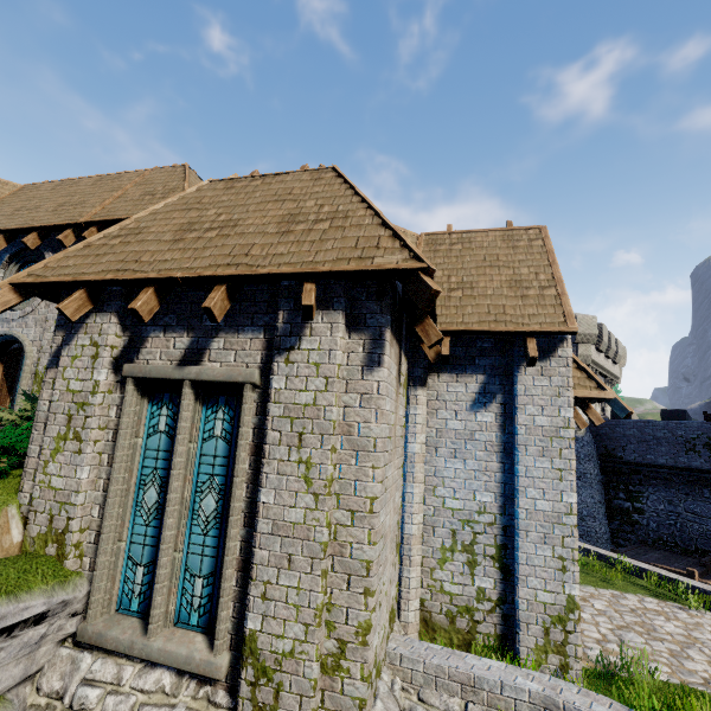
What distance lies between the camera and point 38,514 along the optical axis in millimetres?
5675

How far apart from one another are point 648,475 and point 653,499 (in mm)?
1380

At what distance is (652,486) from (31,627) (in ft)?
94.0

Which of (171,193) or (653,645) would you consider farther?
(171,193)

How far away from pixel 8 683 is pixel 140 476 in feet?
8.70

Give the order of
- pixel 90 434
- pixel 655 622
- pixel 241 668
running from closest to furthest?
pixel 241 668, pixel 90 434, pixel 655 622

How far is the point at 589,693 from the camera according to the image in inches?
201

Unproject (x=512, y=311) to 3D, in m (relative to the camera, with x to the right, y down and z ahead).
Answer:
(3.09, -0.88, 7.55)

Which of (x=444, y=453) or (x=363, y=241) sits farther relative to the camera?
(x=444, y=453)

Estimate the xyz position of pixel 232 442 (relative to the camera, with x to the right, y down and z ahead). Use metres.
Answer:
(-1.81, 1.28, 5.55)

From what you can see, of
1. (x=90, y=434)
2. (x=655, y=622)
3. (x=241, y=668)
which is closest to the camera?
(x=241, y=668)

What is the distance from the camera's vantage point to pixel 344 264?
505 cm

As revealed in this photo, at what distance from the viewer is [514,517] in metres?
6.97

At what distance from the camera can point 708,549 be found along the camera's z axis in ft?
67.3

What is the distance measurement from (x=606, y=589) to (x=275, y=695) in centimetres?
1026

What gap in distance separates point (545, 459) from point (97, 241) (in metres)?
9.21

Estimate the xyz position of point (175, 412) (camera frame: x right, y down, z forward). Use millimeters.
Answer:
(-2808, 898, 5865)

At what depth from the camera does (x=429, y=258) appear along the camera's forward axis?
932 centimetres

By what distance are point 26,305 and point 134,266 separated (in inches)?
309

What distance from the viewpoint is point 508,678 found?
529 cm

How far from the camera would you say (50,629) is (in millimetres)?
5008

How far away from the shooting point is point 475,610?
6902 mm

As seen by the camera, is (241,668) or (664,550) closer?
(241,668)
